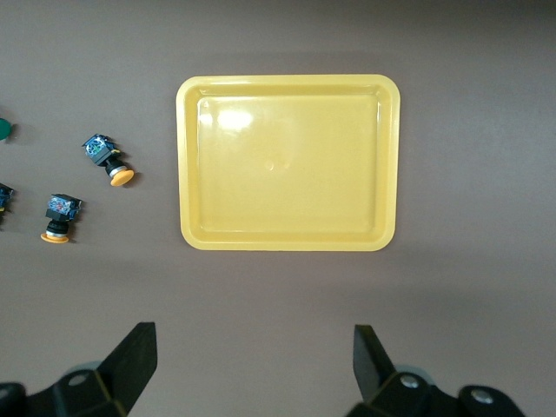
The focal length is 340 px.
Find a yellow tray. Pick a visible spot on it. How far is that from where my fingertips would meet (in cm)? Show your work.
Where the fingertips would meet: pixel (258, 332), depth ≈ 16.4 cm
Yellow tray: pixel (288, 163), depth ≈ 53.9 cm
Forward = object depth - fingertip depth = 53.9 - 16.4 = 37.5 cm
Right of the fingertips ≈ 2.5 cm
Down from the fingertips ≈ -13.3 cm
Distance = √(forward² + right² + down²) = √(37.5² + 2.5² + (-13.3)²) = 39.9 cm
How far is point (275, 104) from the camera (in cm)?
52.8
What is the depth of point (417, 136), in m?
0.525
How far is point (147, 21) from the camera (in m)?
0.519
